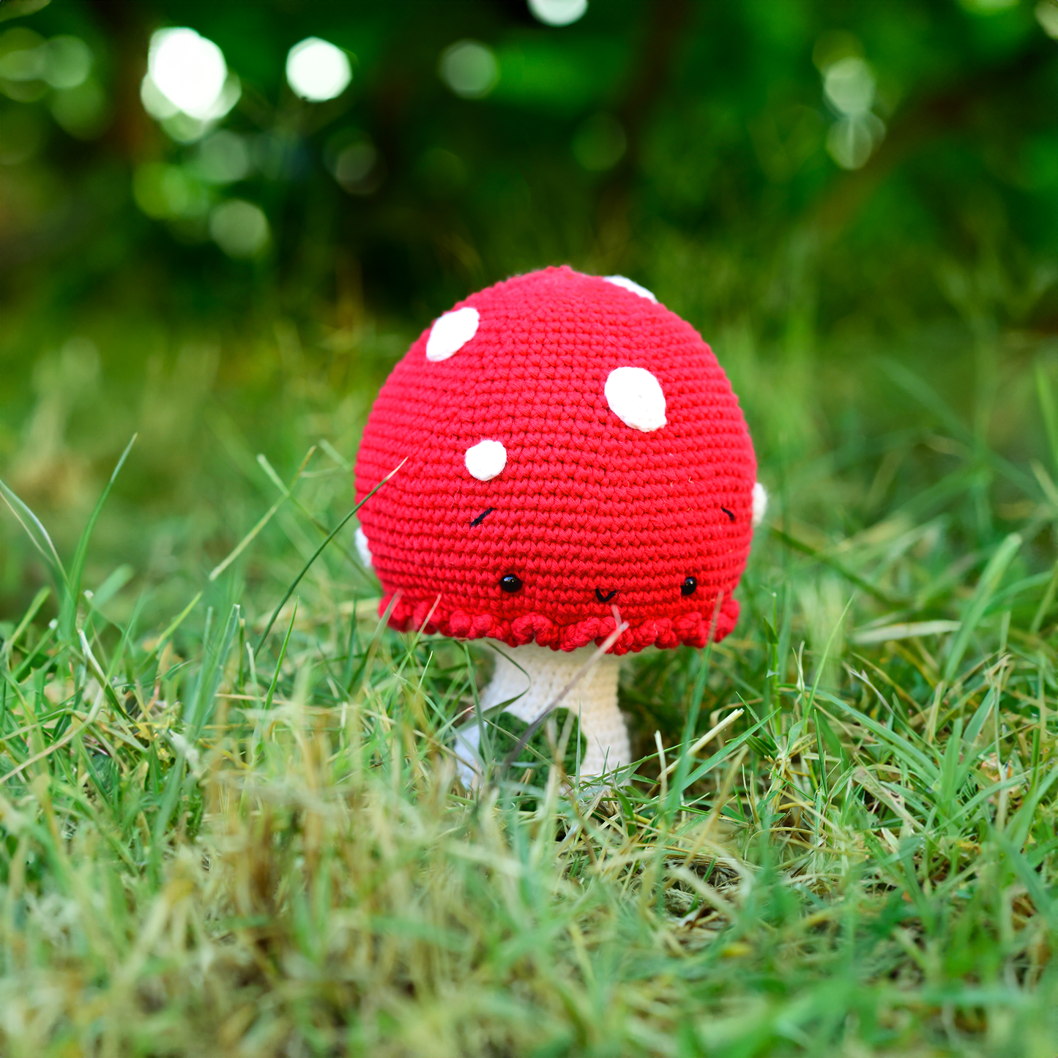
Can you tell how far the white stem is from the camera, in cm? 47.7 cm
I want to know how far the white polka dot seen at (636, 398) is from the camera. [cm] 44.6 cm
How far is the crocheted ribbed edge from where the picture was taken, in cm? 45.2 cm
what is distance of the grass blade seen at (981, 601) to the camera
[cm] 49.7 cm
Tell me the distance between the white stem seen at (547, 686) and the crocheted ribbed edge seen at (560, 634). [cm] 3.2 cm
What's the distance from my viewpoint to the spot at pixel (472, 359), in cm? 45.7 cm
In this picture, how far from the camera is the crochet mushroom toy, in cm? 43.9 cm
